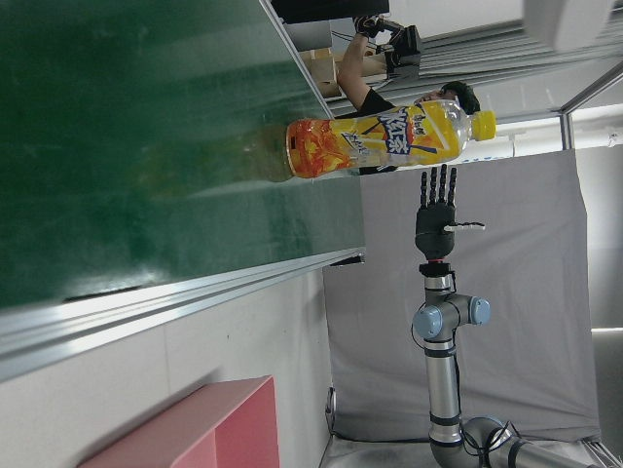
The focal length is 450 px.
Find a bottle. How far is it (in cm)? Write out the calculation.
Position in the image: (429, 132)
Opposite edges: (387, 111), (395, 164)
Span in pixels = √((395 − 387)² + (164 − 111)²) = 54 px
True span ≈ 5.8 cm
Distance from the camera = focal length × true span ÷ span in pixels = 450 × 5.8 ÷ 54 = 48.3 cm
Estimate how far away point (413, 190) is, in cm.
166.5
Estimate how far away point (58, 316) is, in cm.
15.0
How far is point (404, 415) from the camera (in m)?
1.659
